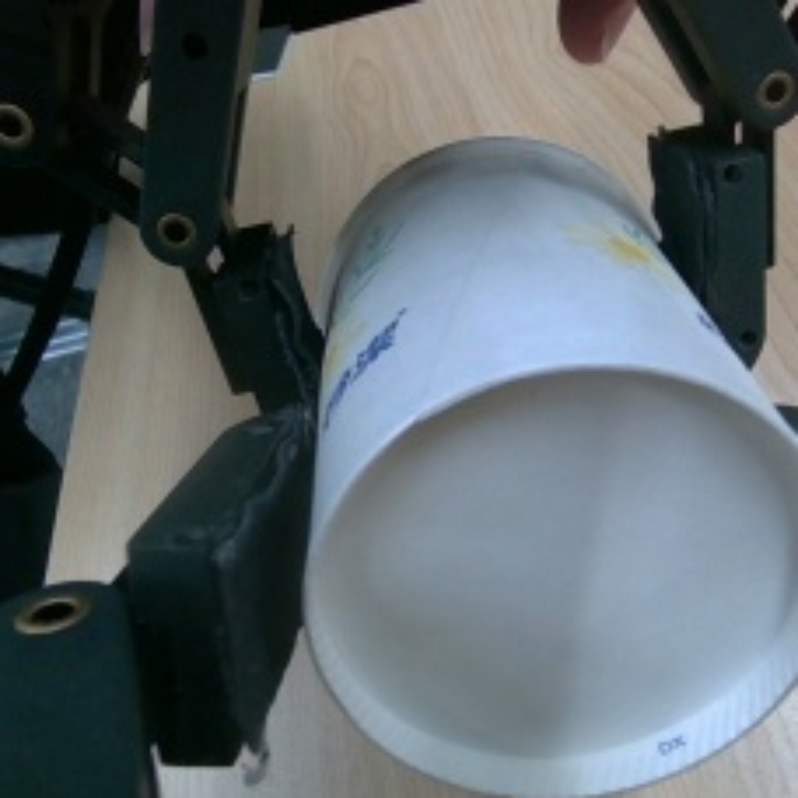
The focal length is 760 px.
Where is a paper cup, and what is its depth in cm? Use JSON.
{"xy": [575, 561], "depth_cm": 7.4}
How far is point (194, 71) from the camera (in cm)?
9.7
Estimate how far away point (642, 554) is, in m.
0.07
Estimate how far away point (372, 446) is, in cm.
6.8
